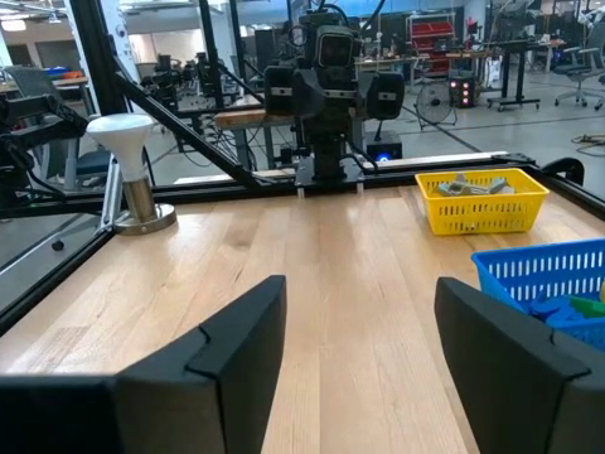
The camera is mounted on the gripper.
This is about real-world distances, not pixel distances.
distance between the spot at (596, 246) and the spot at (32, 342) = 22.5 in
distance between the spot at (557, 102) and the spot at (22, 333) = 193.0 in
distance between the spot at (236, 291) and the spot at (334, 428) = 8.7 in
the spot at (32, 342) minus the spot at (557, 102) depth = -143.8 in
